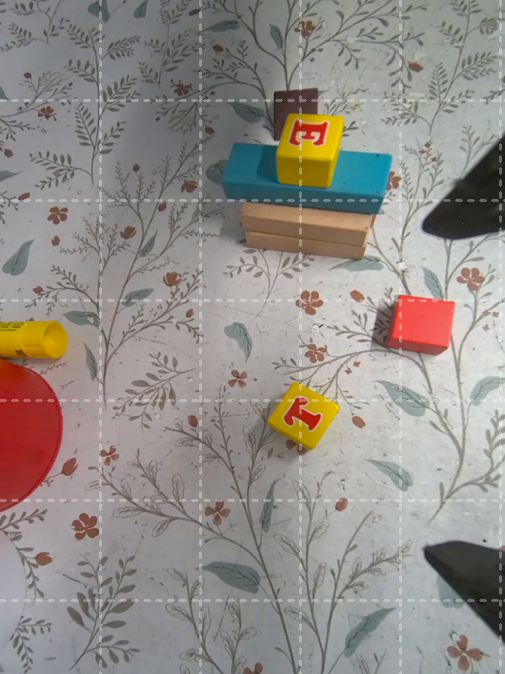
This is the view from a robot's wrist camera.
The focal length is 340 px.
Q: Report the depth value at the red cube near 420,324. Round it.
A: Looks like 21 centimeters.
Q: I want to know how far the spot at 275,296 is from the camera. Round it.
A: Roughly 24 centimeters.
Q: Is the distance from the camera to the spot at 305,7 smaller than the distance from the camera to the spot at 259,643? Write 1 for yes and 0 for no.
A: 0
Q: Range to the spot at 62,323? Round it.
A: That's 25 centimeters.
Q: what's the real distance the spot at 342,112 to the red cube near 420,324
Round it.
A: The distance is about 18 centimeters.
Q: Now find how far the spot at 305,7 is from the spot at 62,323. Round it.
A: It comes to 32 centimeters.
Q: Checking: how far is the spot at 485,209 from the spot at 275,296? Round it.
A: Roughly 16 centimeters in a straight line.
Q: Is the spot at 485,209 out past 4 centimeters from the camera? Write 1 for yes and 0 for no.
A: 1
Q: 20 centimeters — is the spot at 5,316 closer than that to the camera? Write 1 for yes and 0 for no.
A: 0
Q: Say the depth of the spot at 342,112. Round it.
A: Estimated at 29 centimeters.
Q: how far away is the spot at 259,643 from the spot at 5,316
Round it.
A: Roughly 27 centimeters in a straight line.
